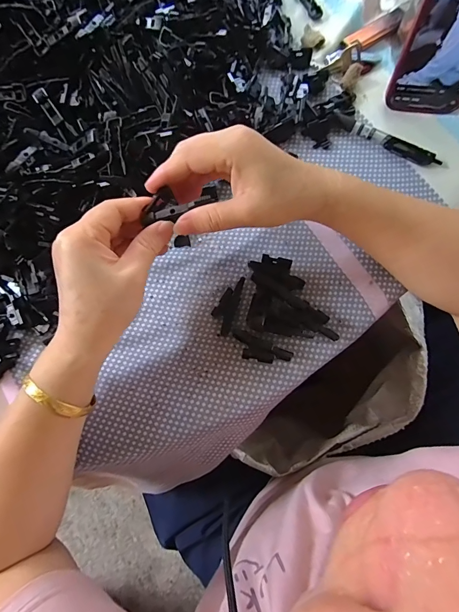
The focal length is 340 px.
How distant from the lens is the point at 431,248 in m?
0.26

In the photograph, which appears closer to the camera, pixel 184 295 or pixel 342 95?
pixel 184 295

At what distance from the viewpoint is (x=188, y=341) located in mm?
310

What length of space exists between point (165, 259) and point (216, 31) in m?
0.25

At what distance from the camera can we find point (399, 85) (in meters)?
0.34

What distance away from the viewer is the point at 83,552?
1.00 m

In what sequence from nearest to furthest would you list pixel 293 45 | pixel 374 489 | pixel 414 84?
1. pixel 374 489
2. pixel 414 84
3. pixel 293 45

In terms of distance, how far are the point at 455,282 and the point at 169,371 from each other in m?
0.25

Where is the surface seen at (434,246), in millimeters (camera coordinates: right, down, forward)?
(158, -46, 262)

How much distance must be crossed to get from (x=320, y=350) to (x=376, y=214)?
0.404 feet

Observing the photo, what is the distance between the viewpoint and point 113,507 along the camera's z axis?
3.400 feet

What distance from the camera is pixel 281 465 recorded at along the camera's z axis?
0.47 metres

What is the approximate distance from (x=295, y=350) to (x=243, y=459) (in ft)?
0.73

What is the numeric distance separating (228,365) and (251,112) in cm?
25.9

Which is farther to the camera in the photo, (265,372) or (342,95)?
(342,95)

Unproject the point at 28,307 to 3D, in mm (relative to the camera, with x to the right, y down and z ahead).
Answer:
(-183, 2, 310)

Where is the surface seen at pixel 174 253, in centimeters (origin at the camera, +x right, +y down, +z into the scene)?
(-5.3, -5.1, 32.6)

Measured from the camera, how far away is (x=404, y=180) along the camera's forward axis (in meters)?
0.34

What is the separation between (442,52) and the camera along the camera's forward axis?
0.31m

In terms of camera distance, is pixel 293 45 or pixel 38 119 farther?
pixel 293 45

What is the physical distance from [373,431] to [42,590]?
0.41 meters

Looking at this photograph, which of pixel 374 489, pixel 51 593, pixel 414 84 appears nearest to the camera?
pixel 51 593

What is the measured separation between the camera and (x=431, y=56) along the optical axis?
314mm
